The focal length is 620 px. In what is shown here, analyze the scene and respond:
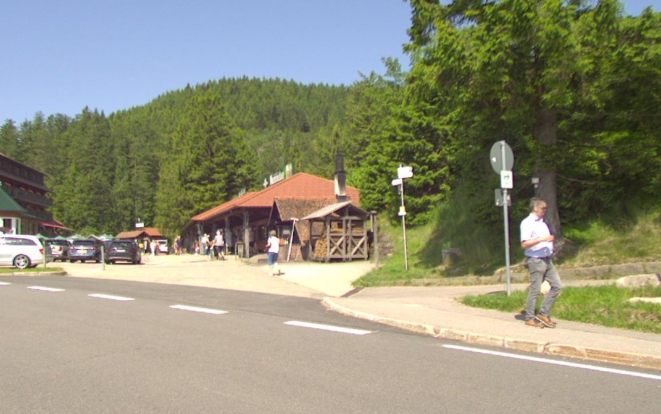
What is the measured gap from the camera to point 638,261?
47.0ft

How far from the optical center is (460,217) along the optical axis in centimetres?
2430

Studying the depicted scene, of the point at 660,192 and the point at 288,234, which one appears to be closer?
the point at 660,192

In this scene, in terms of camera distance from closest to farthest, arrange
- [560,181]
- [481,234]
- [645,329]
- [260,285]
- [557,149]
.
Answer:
[645,329] → [557,149] → [560,181] → [260,285] → [481,234]

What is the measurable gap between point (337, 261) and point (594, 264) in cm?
1728

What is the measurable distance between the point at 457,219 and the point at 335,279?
5.92m

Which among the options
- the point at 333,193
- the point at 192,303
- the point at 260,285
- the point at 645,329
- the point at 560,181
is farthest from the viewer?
the point at 333,193

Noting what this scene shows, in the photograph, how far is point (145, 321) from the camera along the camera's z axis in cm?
964

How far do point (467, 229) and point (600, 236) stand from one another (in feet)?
23.8

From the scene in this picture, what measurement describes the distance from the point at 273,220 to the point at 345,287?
19.8 meters

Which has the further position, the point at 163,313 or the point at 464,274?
the point at 464,274

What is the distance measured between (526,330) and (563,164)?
338 inches

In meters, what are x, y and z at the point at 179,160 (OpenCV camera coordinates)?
(-19.27, -5.81, 77.05)

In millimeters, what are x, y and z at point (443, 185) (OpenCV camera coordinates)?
(4844, -931, 27461)

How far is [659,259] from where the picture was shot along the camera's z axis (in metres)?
14.2

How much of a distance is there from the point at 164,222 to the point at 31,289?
62.0m

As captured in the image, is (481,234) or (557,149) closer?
(557,149)

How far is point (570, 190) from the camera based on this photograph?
16757 mm

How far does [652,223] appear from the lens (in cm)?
1521

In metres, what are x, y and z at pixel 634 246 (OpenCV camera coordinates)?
(6.92, 0.88, 14.85)

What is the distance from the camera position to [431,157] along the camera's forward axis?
27.4 m

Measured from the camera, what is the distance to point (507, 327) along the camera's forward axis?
860cm

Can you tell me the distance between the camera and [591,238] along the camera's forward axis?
15700mm
